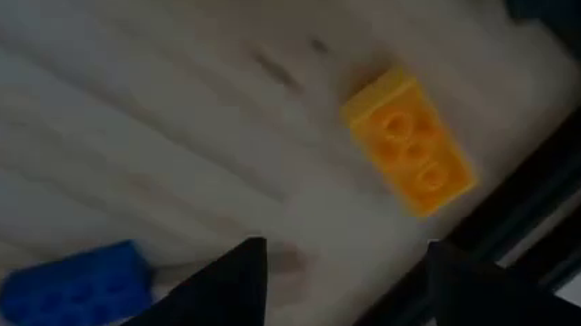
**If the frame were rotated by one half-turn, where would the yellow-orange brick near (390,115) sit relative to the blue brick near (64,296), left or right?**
left

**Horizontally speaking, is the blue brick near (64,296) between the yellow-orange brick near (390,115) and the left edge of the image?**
yes

